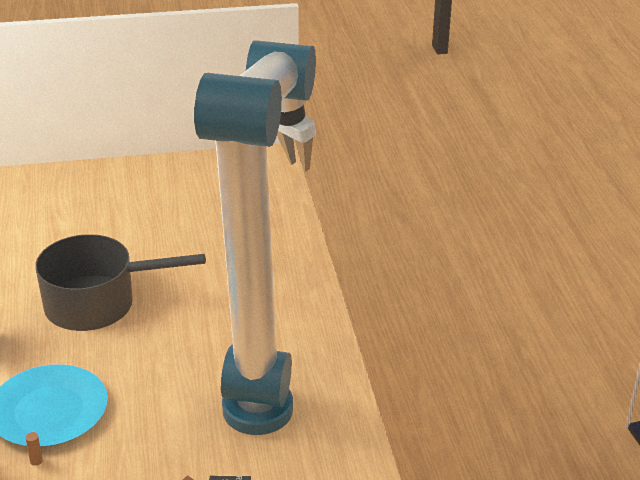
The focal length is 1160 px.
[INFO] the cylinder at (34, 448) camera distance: 2.14 m
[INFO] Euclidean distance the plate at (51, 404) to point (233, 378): 0.39 m
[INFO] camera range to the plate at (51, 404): 2.29 m
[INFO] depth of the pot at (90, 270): 2.63 m
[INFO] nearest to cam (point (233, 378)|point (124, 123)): point (233, 378)
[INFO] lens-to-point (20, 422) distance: 2.25 m
